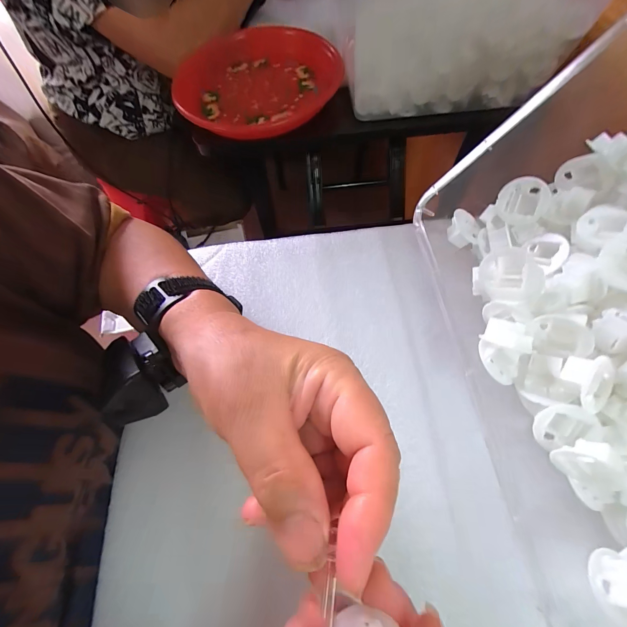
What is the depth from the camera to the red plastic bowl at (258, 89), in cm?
45.6
